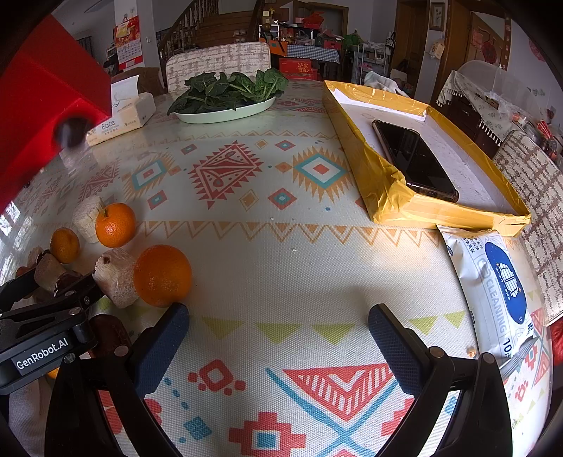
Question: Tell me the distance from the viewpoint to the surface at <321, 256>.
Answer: 5.5 inches

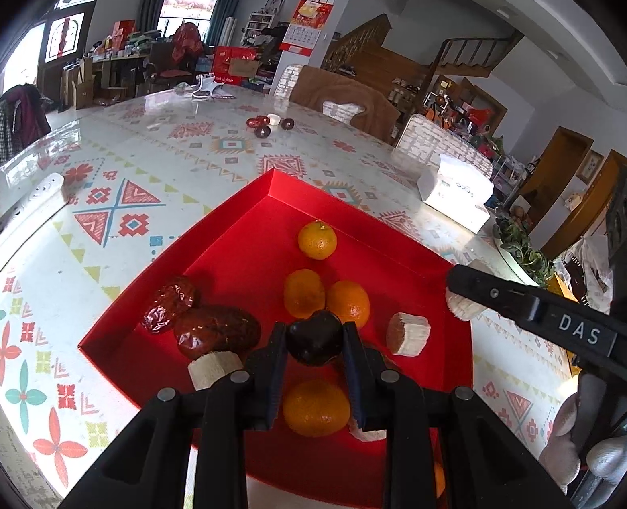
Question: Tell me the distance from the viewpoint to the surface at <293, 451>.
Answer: 4.3 inches

